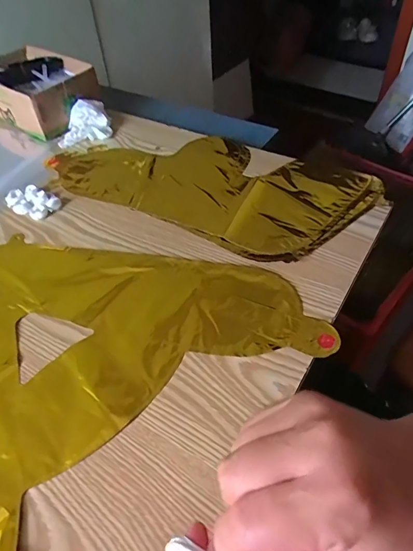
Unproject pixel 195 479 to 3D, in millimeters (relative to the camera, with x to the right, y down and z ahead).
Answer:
(-8, 146, 292)

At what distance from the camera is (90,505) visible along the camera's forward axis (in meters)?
0.286

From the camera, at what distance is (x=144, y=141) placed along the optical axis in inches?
24.66

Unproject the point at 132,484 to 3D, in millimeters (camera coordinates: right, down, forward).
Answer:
(-54, 151, 293)

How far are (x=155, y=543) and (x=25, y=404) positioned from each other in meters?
0.155

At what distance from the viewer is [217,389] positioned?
338mm

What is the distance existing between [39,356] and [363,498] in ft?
1.005

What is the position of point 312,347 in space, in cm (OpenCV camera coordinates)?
(9.2, 6.3, 35.5)

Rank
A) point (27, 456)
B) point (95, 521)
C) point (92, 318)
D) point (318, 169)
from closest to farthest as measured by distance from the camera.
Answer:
point (95, 521), point (27, 456), point (92, 318), point (318, 169)

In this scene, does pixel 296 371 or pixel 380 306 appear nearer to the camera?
pixel 296 371

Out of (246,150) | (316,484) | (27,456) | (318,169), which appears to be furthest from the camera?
(318,169)

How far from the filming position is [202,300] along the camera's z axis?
40.5 cm

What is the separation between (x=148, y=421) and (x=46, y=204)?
322 mm

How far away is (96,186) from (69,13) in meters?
0.704

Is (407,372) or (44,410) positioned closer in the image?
(44,410)

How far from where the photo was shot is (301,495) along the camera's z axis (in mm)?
157

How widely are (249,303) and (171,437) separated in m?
0.146

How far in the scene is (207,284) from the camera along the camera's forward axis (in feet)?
1.368

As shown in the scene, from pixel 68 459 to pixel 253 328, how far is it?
7.32 inches

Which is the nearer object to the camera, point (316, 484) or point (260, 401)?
point (316, 484)

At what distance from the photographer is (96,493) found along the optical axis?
291mm

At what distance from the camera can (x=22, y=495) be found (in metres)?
0.293

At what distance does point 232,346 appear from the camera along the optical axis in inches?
14.35
